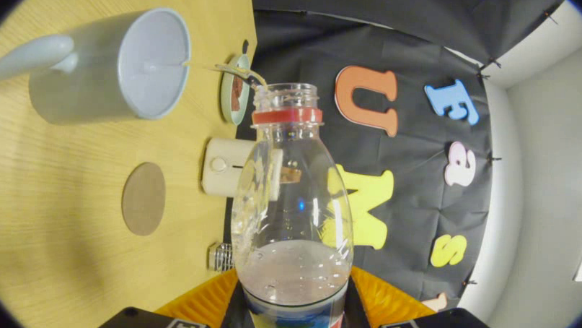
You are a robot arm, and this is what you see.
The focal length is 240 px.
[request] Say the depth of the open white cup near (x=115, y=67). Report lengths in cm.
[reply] 8.1 cm
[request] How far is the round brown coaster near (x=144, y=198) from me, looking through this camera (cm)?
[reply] 28.7 cm
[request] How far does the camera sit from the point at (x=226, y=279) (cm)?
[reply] 11.6 cm
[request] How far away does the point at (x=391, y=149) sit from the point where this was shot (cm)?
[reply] 92.1 cm
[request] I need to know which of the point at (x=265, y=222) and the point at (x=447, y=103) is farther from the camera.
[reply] The point at (x=447, y=103)
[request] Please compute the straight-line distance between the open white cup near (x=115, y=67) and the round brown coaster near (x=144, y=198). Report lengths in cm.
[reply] 26.3 cm
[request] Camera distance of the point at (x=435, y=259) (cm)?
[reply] 92.8 cm
